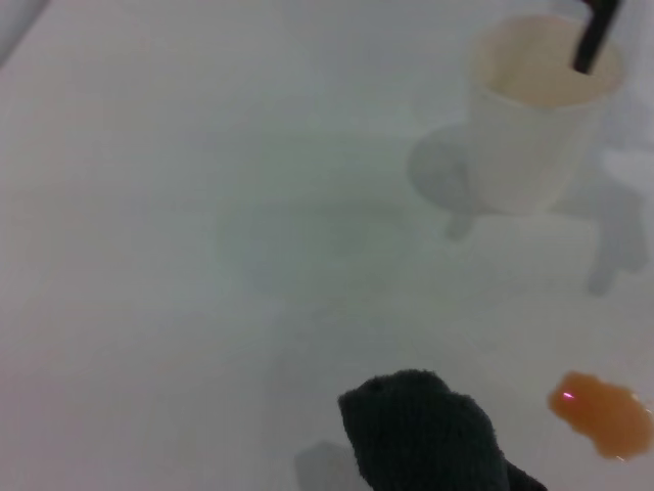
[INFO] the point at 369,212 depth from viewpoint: 13.4 inches
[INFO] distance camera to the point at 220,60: 16.8 inches
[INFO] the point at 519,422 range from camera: 10.5 inches
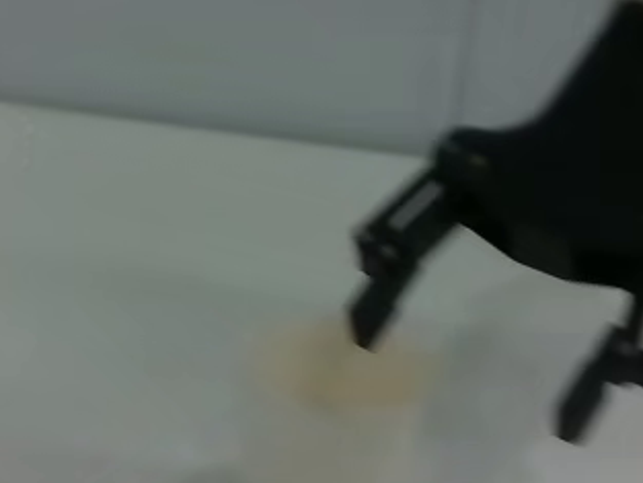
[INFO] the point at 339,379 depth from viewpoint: 18.7 inches
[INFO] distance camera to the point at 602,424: 23.1 inches
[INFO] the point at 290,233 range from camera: 29.2 inches
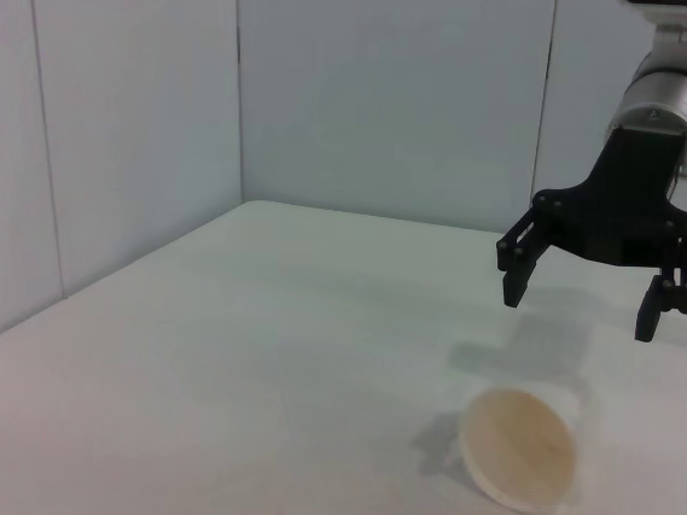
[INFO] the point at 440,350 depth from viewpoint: 23.9 inches
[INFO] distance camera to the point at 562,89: 32.3 inches
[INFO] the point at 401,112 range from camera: 34.7 inches
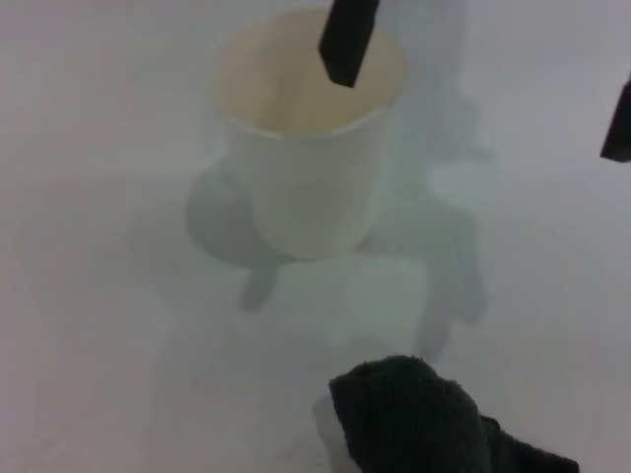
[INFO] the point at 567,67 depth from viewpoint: 12.7 inches
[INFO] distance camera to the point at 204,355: 9.1 inches
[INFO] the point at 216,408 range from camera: 8.6 inches
